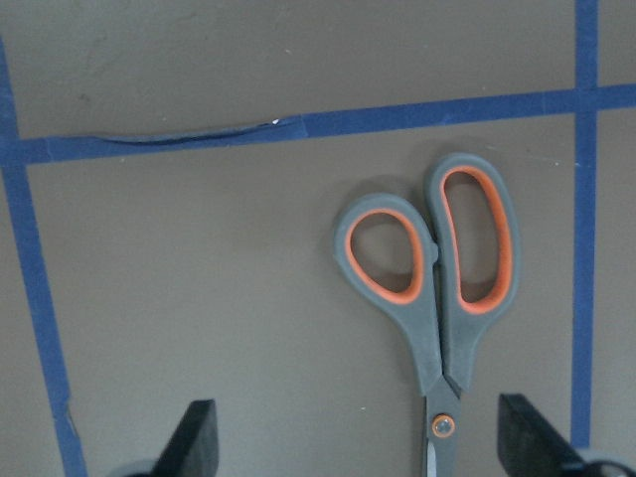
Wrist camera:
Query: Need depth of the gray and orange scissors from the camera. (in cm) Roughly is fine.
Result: 20 cm
